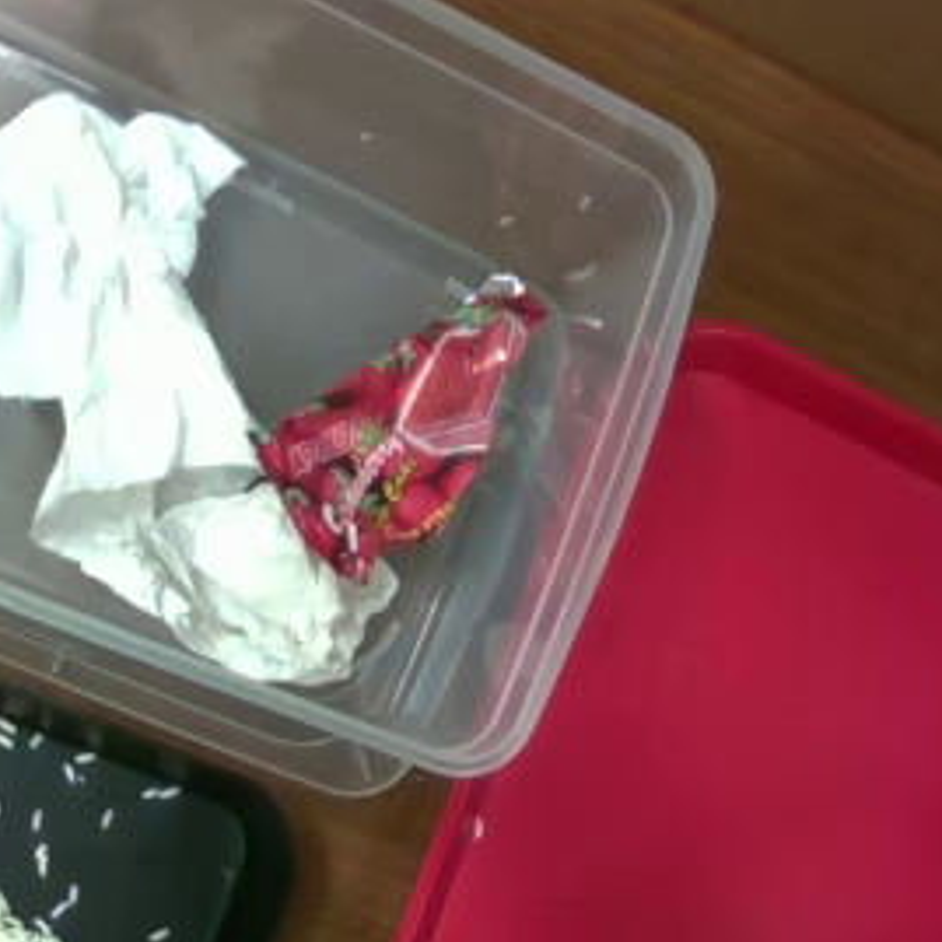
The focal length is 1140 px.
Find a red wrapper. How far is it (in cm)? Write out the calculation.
Location: (372, 456)
Edge pixels: (381, 358), (469, 489)
Span in pixels = √((469 − 381)² + (489 − 358)²) = 158 px
Physical span ≈ 5.1 cm
Distance from the camera = focal length × physical span ÷ span in pixels = 1140 × 5.1 ÷ 158 = 36.8 cm
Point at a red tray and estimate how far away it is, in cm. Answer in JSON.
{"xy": [887, 768], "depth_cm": 41.5}
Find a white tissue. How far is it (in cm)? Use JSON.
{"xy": [92, 190], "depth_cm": 33.4}
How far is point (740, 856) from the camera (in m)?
0.399
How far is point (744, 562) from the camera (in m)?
0.410
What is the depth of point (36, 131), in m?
0.336
